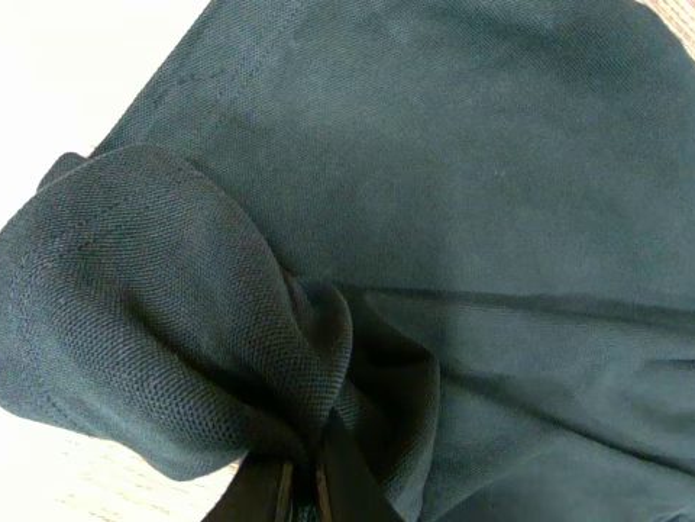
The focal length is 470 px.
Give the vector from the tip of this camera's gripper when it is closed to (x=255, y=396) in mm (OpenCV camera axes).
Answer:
(-12, -3, 13)

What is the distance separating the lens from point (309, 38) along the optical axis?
0.159 m

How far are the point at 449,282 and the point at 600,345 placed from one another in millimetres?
84

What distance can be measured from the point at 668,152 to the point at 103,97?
8.89 inches

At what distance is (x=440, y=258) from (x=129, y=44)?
13.6cm

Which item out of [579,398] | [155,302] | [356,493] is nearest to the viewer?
[356,493]

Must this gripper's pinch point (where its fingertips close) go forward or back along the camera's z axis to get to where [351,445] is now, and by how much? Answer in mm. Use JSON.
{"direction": "back", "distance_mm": 20}

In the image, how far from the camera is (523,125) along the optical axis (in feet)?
0.629

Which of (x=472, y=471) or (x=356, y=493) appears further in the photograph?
(x=472, y=471)

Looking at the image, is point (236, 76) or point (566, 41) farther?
point (566, 41)

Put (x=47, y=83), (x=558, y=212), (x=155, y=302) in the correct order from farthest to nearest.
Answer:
(x=558, y=212)
(x=47, y=83)
(x=155, y=302)

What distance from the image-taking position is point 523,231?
8.00 inches

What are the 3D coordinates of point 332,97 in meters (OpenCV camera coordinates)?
(-0.006, -0.058, 0.167)

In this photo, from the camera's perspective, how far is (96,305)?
9.8 centimetres

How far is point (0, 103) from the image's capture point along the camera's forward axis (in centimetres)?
13.4

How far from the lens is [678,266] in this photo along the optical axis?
23.1 centimetres

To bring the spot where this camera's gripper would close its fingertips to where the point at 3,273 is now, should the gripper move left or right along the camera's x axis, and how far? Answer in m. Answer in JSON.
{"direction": "left", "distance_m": 0.067}

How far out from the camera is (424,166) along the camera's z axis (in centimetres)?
18.4

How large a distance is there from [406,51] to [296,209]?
69mm

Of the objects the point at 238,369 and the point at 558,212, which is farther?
the point at 558,212

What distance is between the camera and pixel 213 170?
0.159 meters

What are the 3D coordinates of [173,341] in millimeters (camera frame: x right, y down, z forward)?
(-40, 18, 104)

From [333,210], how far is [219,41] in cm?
7.0

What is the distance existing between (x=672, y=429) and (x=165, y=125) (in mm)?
282

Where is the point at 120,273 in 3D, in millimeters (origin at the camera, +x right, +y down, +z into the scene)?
(-52, 3, 104)

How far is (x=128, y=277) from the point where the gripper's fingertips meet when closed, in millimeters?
52

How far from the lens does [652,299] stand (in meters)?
0.232
